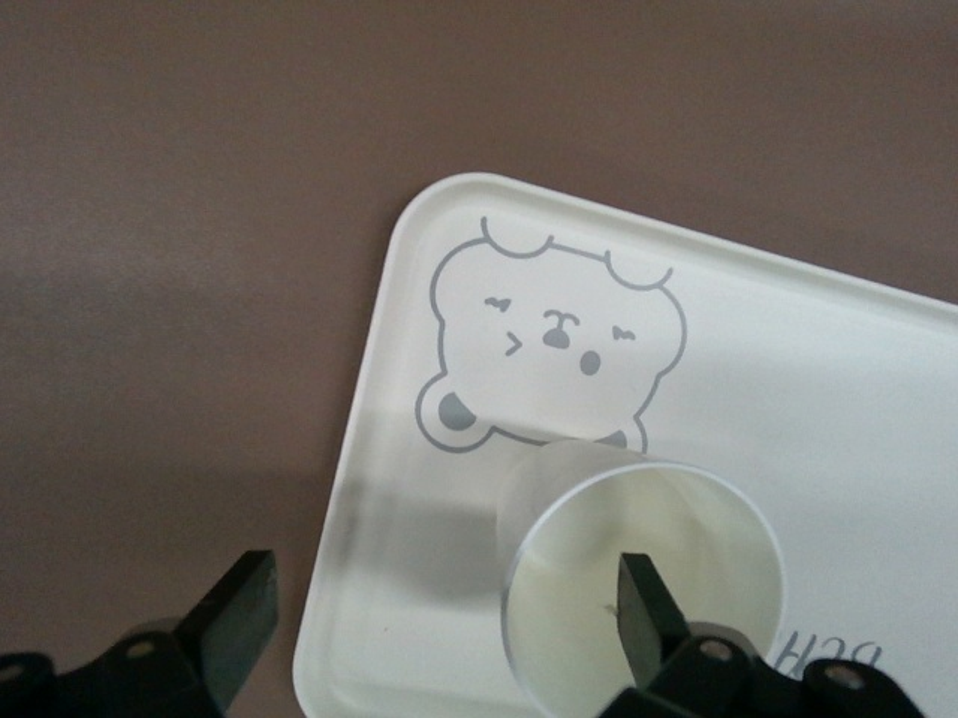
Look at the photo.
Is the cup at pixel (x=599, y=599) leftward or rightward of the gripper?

right

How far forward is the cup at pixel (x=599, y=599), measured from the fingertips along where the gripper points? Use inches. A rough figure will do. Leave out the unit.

2

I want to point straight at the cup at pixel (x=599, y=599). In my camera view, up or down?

down

